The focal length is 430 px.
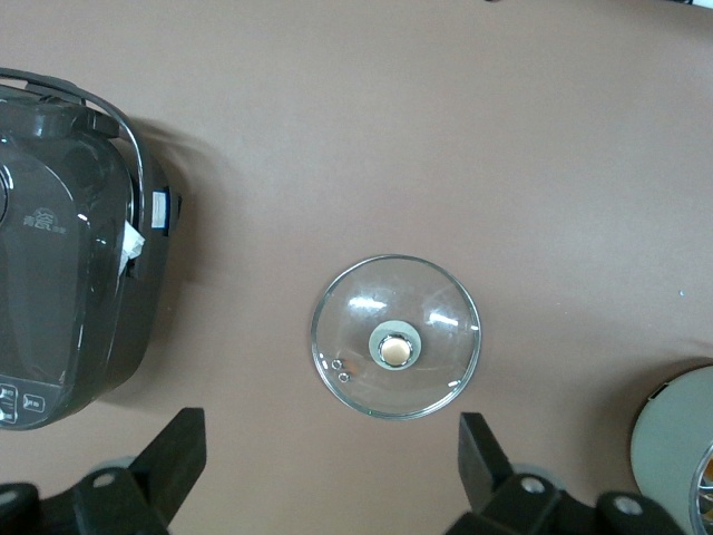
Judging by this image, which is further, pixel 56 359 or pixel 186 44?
pixel 186 44

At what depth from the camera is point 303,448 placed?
648 mm

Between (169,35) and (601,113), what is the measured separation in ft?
1.964

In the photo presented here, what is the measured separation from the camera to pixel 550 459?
0.632 meters

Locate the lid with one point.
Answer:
(396, 351)

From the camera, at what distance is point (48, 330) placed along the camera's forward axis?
440 millimetres

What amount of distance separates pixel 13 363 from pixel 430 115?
57.1cm

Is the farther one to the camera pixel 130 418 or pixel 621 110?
pixel 130 418

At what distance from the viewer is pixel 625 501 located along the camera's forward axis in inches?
3.76

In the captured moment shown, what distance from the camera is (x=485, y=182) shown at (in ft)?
1.951

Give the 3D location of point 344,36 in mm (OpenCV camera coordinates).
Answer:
(-21, -320, 582)

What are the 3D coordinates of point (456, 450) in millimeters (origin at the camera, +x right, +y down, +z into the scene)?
(143, 265, 637)

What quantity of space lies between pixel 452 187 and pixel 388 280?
15.7cm

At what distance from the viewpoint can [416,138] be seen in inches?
23.32

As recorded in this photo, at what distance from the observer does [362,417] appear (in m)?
0.639

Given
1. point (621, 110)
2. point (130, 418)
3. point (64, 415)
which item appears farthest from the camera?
point (130, 418)

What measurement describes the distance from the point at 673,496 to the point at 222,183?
711 mm

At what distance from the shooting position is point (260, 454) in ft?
2.141
